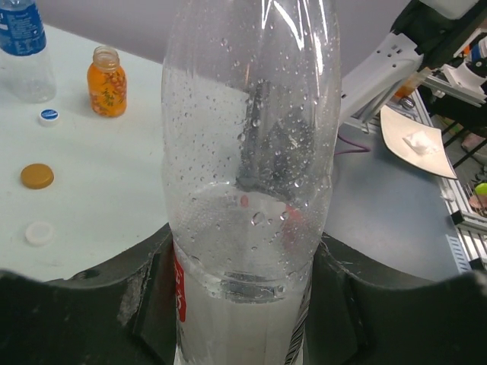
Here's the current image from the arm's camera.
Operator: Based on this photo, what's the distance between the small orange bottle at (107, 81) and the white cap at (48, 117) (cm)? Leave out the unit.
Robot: 11.7
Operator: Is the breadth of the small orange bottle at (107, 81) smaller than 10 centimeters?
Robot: Yes.
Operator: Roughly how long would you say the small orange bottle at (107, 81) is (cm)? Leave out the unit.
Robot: 12.0
